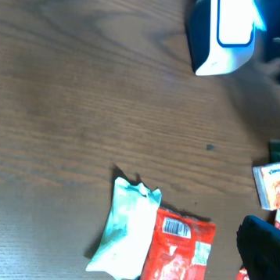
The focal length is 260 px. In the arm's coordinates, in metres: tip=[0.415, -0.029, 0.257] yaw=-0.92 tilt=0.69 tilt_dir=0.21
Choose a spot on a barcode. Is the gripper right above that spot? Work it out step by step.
Barcode: pixel (177, 227)
Spot straight below the gripper: (49, 193)
Gap right in the picture ≈ 0.179 m
Gap up in the picture ≈ -0.050 m
Picture right, in the arm's axes = (cos(yaw), sin(yaw)) = (cos(-0.92), sin(-0.92)) = (0.606, -0.796)
Picture up, in the arm's axes = (-sin(yaw), cos(yaw)) = (0.796, 0.606)
Move = gap right × picture right + gap up × picture up = 0.179 × (0.606, -0.796) + (-0.050) × (0.796, 0.606) = (0.069, -0.173) m
Goal = tip + move = (0.415, -0.029) + (0.069, -0.173) = (0.484, -0.202) m
Distance to move = √(0.069² + (-0.173)²) = 0.186 m
Lined up (within 0.02 m)? 0.186 ≥ 0.02, so no
